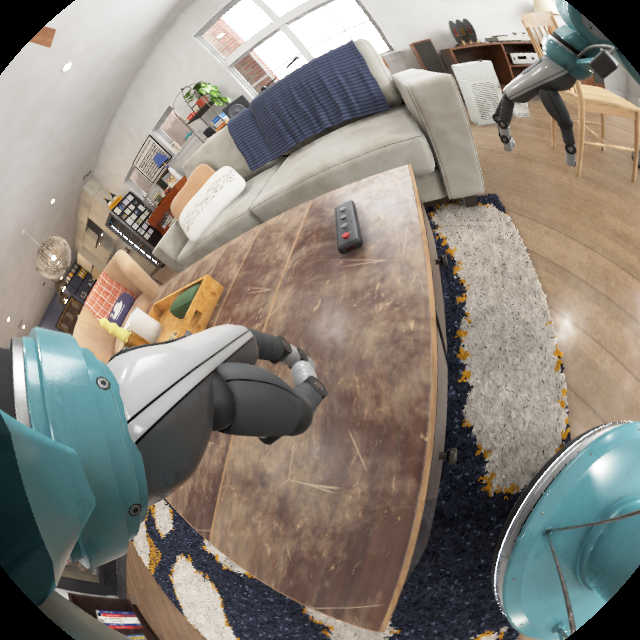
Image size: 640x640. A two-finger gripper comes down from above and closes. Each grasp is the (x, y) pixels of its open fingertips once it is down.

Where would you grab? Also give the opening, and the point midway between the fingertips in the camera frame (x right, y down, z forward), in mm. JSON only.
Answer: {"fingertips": [[334, 232], [364, 218]], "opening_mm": 65, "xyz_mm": [56, -182, 442]}

